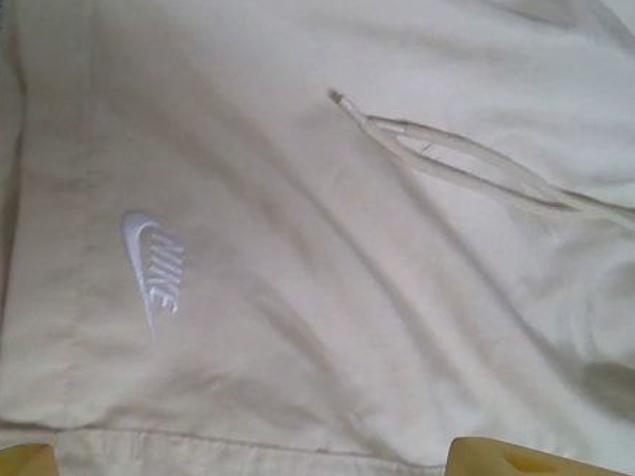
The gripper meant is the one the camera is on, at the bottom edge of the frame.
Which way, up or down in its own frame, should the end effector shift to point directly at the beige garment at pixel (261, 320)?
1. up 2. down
2.
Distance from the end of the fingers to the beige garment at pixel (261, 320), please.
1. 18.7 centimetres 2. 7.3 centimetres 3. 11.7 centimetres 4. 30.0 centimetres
3.
